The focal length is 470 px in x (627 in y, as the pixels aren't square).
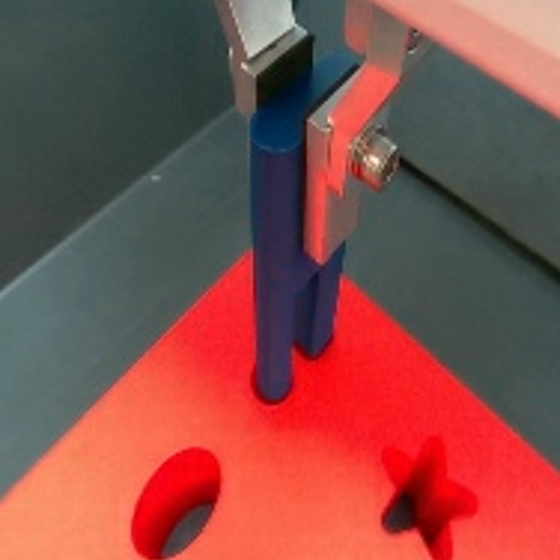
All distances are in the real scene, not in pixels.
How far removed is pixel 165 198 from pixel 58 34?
0.10 meters

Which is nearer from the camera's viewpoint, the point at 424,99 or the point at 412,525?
the point at 412,525

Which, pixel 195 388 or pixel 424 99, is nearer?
pixel 195 388

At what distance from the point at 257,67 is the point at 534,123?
0.772 feet

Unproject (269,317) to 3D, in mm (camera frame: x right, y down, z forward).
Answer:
(-4, 10, 161)

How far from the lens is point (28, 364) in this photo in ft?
0.84

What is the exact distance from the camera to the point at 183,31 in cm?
31.7

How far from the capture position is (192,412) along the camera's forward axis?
0.19 meters

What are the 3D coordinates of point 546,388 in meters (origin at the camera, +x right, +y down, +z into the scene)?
(0.147, 0.045, 0.254)

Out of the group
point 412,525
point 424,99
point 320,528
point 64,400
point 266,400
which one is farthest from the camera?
point 424,99

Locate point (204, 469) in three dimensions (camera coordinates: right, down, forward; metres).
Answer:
(-0.032, 0.059, 0.192)

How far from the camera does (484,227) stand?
31.2cm

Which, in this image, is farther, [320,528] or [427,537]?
[427,537]

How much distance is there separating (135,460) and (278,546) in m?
0.06

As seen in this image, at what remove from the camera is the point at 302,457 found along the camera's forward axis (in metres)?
0.18

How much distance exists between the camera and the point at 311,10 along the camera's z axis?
371 mm

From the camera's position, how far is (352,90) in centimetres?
11.0

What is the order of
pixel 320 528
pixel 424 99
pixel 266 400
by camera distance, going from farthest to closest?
pixel 424 99, pixel 266 400, pixel 320 528

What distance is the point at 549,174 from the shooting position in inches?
11.24

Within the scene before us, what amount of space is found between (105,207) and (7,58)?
0.289 ft

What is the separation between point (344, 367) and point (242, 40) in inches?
4.58

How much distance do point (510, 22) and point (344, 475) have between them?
140 mm

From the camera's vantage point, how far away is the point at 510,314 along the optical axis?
279 mm
